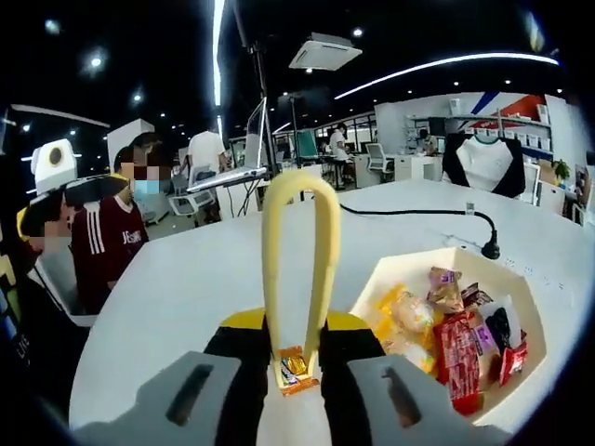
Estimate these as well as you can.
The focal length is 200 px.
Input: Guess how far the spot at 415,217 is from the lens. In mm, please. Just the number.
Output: 377
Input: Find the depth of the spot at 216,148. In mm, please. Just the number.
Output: 2626
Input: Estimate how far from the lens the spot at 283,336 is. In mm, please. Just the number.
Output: 159
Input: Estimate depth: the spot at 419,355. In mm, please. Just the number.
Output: 88
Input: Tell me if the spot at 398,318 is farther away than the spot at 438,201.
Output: No.
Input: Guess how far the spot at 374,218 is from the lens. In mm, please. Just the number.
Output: 411
